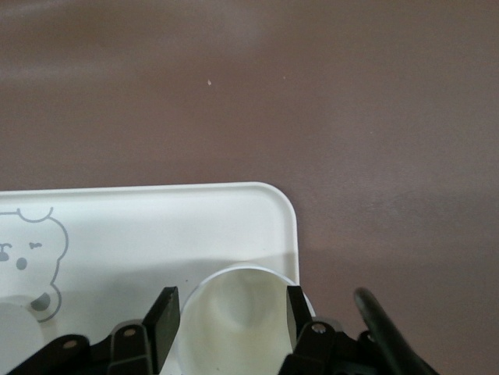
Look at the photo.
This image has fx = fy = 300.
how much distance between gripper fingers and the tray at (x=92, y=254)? 14.2 cm
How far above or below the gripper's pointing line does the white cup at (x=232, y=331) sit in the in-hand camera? 5.5 cm down
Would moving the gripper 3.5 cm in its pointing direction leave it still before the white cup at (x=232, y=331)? Yes
